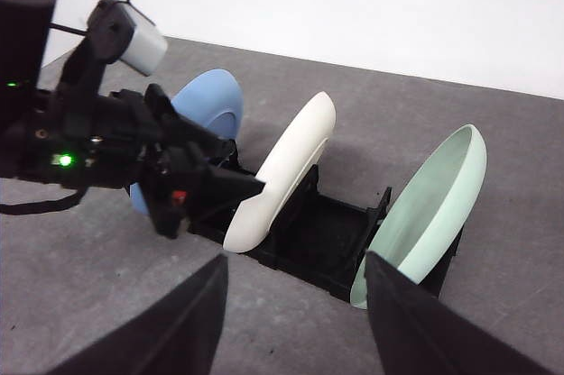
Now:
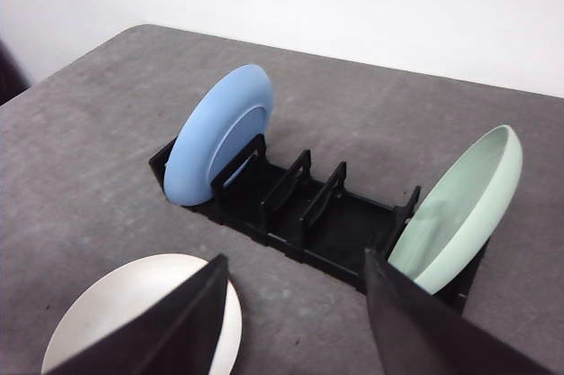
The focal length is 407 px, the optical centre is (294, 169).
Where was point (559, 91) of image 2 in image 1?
[526, 88]
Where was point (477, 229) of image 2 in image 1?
[442, 231]
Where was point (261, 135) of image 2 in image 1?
[232, 140]
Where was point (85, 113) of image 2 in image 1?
hidden
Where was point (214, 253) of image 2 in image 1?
[186, 263]
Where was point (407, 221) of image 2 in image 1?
[379, 222]
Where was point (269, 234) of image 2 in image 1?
hidden
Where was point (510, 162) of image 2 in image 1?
[474, 161]
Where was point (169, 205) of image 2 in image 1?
[139, 216]
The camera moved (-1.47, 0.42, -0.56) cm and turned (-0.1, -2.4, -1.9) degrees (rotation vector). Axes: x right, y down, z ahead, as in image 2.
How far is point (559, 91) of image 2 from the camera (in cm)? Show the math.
Same point in image 1: (526, 88)
Lens distortion: small
Corrected for the turn = (526, 88) rotated by (0.1, 2.4, 1.9) degrees = (552, 93)
Parallax in x = 552 - 559 = -7 px, too small to triangulate
Depth by eye ≈ 64.6 cm
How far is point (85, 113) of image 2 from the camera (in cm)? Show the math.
Same point in image 1: hidden, so can't triangulate
Depth by eye ≈ 75.9 cm
